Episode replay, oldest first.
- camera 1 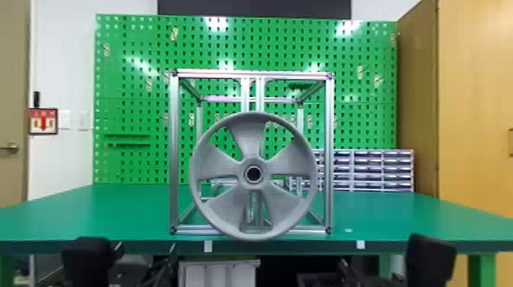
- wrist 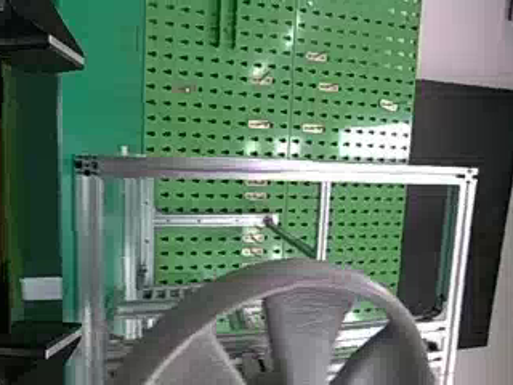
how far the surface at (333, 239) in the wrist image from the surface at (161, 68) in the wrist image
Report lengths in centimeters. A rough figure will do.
86 cm
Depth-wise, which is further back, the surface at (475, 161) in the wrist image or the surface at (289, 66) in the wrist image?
the surface at (475, 161) in the wrist image
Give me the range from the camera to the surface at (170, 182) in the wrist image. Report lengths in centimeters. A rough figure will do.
115 cm
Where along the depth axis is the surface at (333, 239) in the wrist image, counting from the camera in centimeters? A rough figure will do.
132 cm
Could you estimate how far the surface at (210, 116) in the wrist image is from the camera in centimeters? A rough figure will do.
116 cm
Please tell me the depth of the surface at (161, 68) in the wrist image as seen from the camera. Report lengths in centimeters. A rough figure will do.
110 cm
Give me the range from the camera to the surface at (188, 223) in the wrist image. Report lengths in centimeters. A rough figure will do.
114 cm
